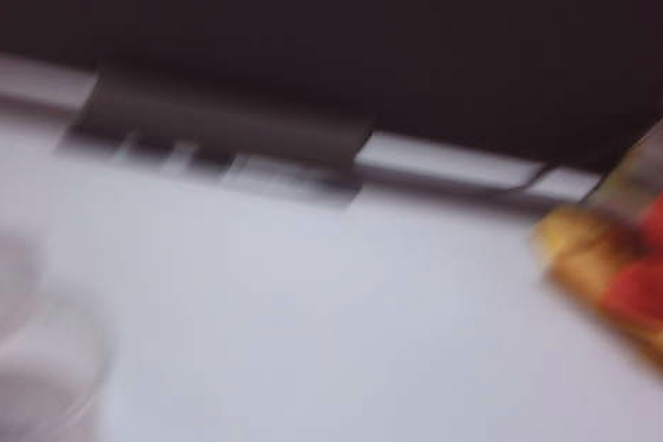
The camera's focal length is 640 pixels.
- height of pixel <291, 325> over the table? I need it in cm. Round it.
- About 0 cm.
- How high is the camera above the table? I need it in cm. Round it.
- About 38 cm.
